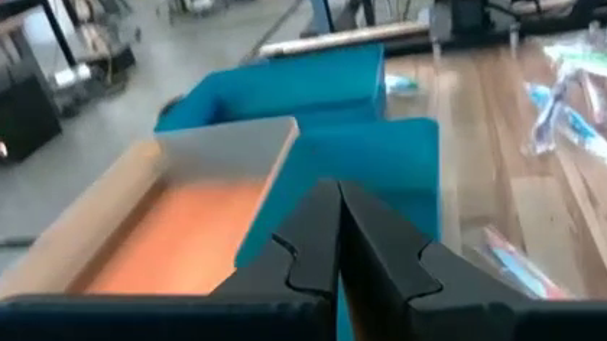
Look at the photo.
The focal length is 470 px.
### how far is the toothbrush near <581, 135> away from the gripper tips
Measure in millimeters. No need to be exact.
Estimated at 397 mm.

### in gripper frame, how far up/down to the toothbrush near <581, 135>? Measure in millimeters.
Shift 95 mm down.

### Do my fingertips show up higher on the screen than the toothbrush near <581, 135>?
No.

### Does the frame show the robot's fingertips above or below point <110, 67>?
In the frame, the robot's fingertips are below point <110, 67>.

